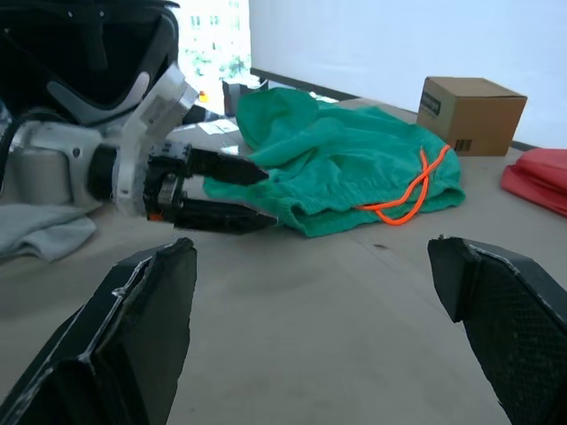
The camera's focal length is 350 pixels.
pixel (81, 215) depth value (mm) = 374
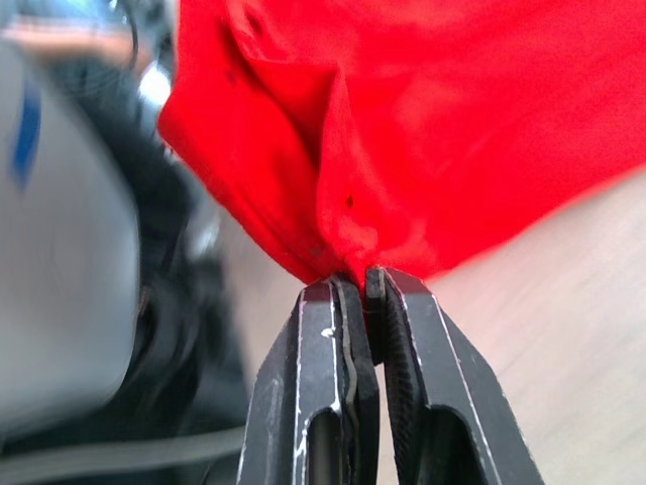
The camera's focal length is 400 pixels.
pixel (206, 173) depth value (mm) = 99
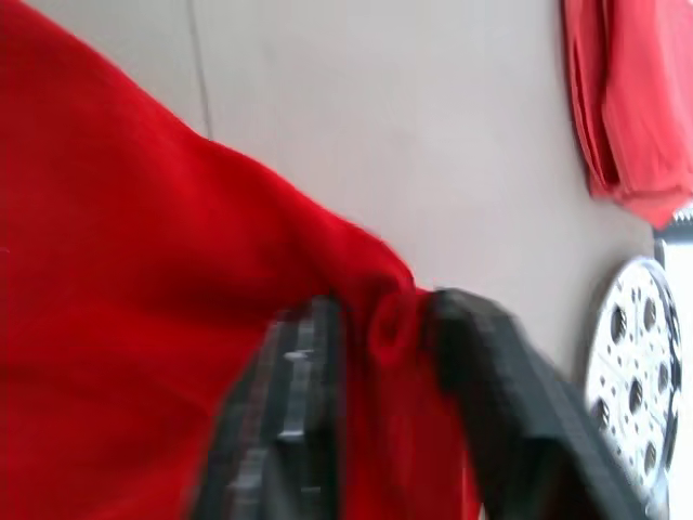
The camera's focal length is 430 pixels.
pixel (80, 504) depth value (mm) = 87
